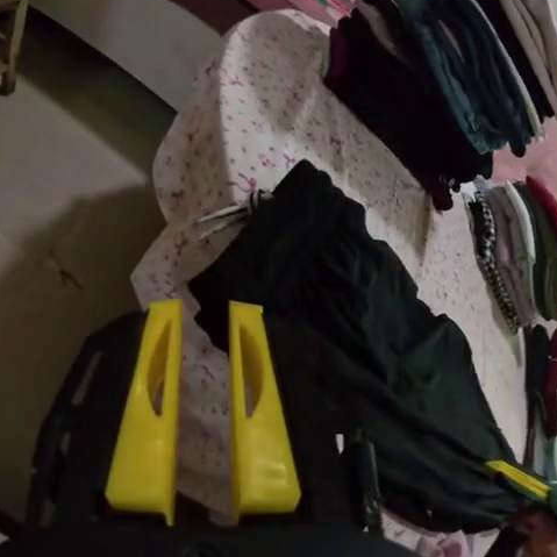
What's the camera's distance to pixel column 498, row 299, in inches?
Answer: 39.3 in
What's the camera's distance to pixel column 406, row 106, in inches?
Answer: 22.9 in
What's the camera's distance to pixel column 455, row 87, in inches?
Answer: 20.7 in
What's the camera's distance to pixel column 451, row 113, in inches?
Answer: 22.0 in
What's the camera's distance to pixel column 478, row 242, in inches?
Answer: 37.9 in
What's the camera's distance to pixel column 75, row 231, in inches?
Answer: 37.2 in
